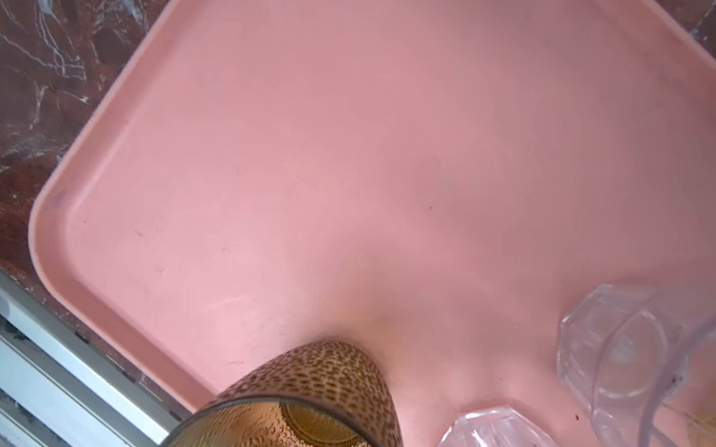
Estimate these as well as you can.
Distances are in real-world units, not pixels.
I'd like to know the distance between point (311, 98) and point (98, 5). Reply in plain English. approx 10.9 centimeters
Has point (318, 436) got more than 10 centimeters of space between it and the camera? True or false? True
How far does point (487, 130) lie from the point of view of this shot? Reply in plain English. Looks like 19.6 centimeters.
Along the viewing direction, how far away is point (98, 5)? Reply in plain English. About 22.0 centimeters.
